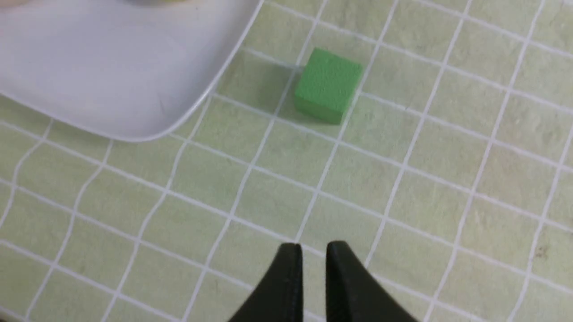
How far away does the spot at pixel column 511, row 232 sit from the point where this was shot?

10.8 inches.

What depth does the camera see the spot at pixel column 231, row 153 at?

11.3 inches.

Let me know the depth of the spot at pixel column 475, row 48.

11.7 inches.

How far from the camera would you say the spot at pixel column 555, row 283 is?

10.5 inches.

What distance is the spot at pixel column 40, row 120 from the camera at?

11.5 inches.

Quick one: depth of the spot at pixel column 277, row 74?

11.7 inches.

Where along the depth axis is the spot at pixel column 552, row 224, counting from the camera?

10.8 inches.

